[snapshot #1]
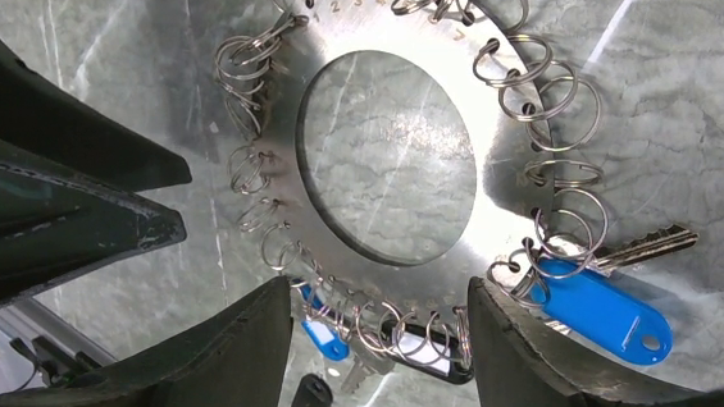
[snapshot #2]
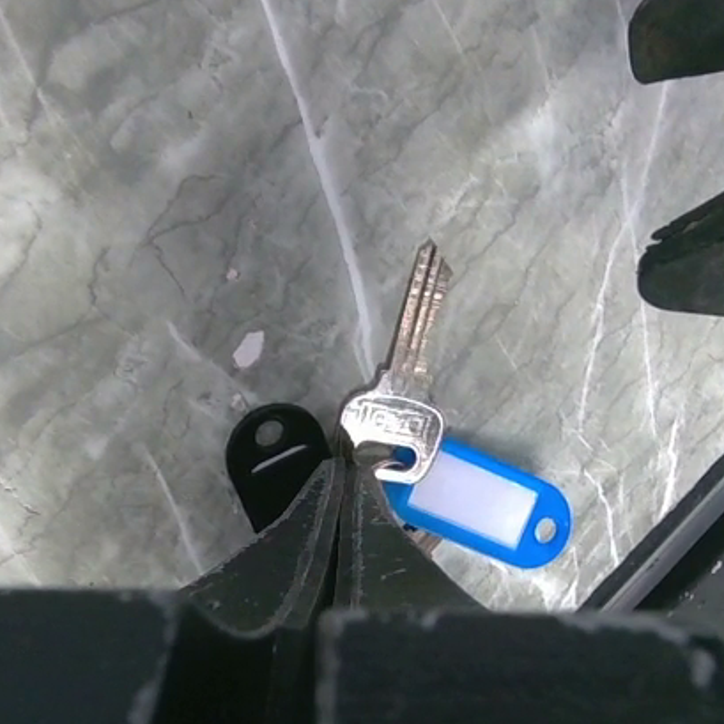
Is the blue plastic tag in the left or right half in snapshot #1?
right
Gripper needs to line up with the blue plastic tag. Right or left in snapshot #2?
right
